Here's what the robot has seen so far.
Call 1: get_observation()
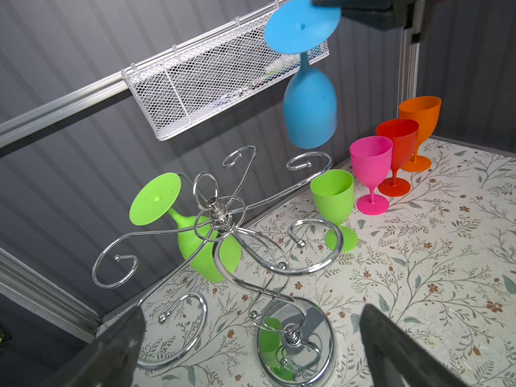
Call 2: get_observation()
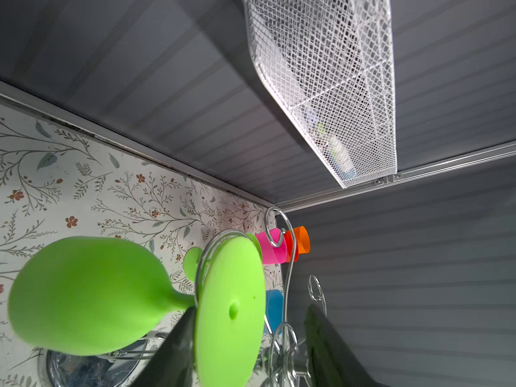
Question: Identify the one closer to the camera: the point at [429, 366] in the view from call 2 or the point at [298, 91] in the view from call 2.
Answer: The point at [298, 91] in the view from call 2 is closer to the camera.

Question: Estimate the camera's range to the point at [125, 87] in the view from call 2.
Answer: It's 355 mm away.

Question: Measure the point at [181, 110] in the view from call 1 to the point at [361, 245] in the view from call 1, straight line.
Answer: About 468 mm, straight-line.

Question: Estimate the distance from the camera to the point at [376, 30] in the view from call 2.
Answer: The point at [376, 30] in the view from call 2 sits about 176 mm away.

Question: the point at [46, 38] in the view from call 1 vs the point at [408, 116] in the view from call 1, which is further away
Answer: Probably the point at [408, 116] in the view from call 1.

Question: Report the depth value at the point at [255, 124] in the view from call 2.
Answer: I'd estimate 477 mm.

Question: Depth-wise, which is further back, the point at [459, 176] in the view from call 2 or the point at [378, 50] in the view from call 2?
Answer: The farther one is the point at [459, 176] in the view from call 2.

